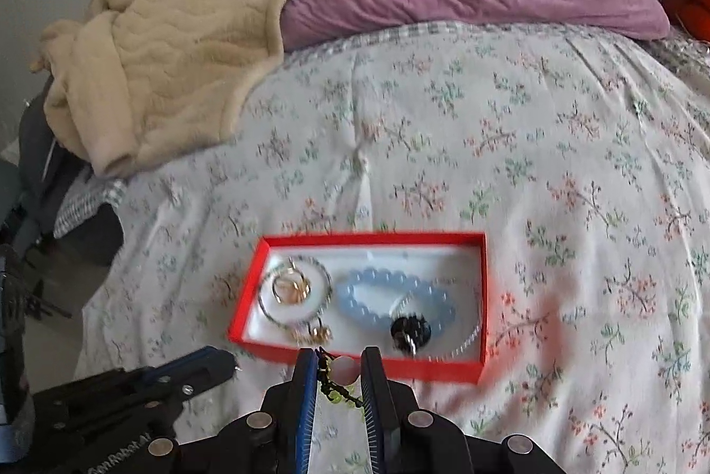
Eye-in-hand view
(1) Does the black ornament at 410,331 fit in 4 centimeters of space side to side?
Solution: yes
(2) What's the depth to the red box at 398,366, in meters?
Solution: roughly 0.199 meters
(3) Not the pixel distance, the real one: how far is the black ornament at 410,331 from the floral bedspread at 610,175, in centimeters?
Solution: roughly 26.2 centimeters
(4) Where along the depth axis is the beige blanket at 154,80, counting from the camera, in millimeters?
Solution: roughly 530 millimeters
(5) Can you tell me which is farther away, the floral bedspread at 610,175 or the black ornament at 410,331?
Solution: the floral bedspread
